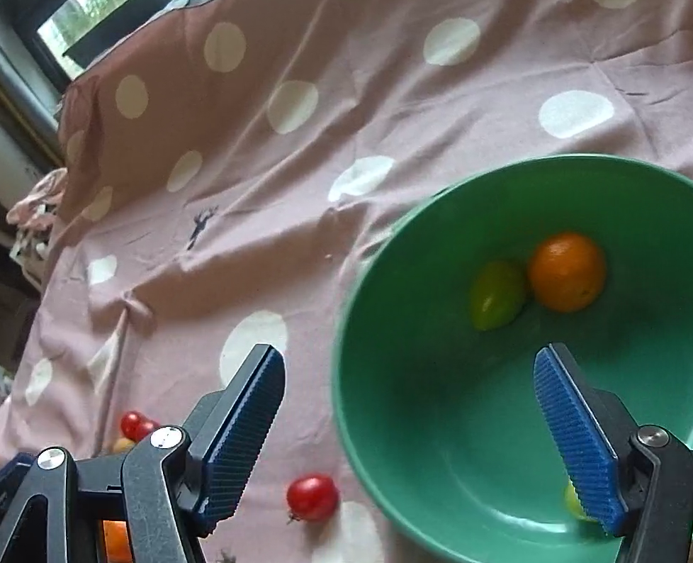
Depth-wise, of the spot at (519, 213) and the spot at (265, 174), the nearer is the spot at (519, 213).
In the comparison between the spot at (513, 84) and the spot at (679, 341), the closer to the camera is the spot at (679, 341).
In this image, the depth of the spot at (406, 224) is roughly 22.9 cm.
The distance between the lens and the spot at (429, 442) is 22.2 cm.
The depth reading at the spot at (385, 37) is 44.9 cm.
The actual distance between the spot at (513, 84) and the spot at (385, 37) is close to 16.9 cm.
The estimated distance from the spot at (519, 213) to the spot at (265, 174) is 32.0 cm.
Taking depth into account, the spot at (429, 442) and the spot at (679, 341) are 14.7 cm apart.
